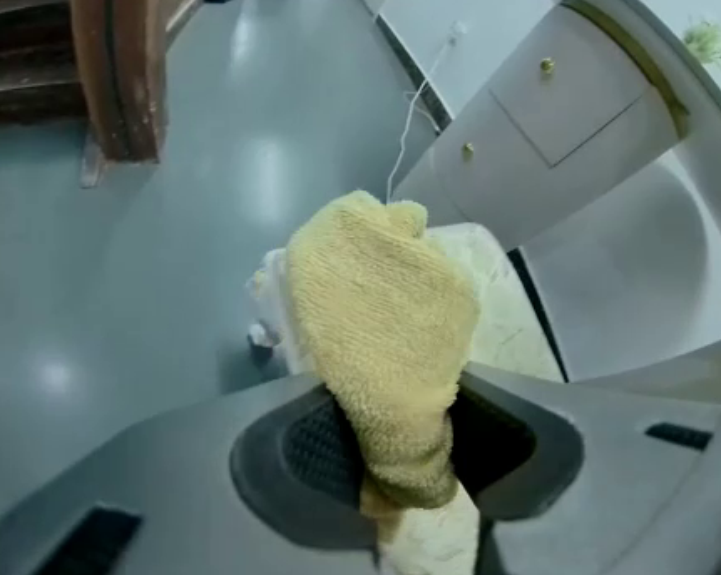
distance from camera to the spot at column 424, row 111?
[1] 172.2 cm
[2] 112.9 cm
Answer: [2] 112.9 cm
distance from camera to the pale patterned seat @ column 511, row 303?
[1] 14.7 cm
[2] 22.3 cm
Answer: [2] 22.3 cm
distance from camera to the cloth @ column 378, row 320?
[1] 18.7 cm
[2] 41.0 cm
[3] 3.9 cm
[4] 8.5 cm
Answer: [4] 8.5 cm
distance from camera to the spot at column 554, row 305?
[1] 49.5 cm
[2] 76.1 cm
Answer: [2] 76.1 cm
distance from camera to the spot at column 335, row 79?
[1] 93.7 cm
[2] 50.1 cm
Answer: [1] 93.7 cm
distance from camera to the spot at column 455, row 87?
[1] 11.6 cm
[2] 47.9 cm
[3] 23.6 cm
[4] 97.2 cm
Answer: [4] 97.2 cm
